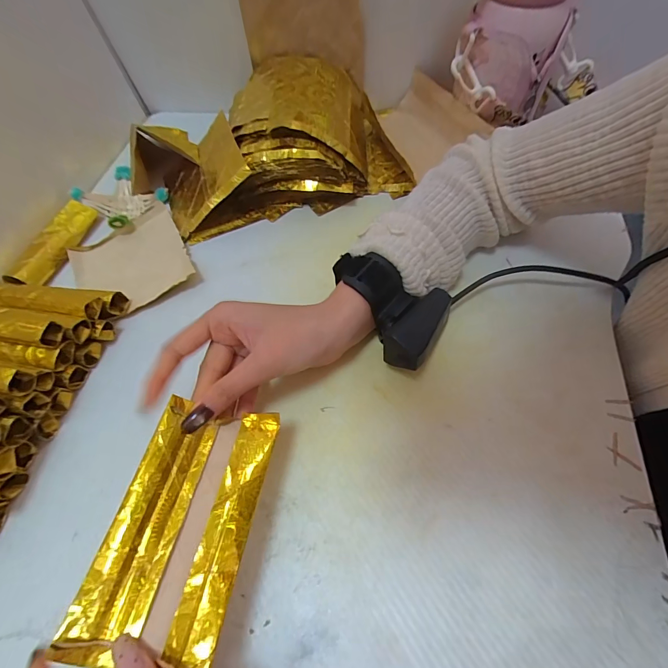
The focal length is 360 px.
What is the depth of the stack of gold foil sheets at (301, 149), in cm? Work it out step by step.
Edges: (189, 234), (415, 182)
True span: about 27.1 cm
Apparent span = sqrt((415 - 189)^2 + (234 - 182)^2) = 232 px
Depth = focal length * true span / apparent span = 360 * 27.1 / 232 = 42.1 cm
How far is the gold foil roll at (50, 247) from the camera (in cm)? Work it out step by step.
Edges: (88, 206), (21, 284)
True span: about 11.1 cm
Apparent span = sqrt((88 - 21)^2 + (284 - 206)^2) = 103 px
Depth = focal length * true span / apparent span = 360 * 11.1 / 103 = 38.8 cm
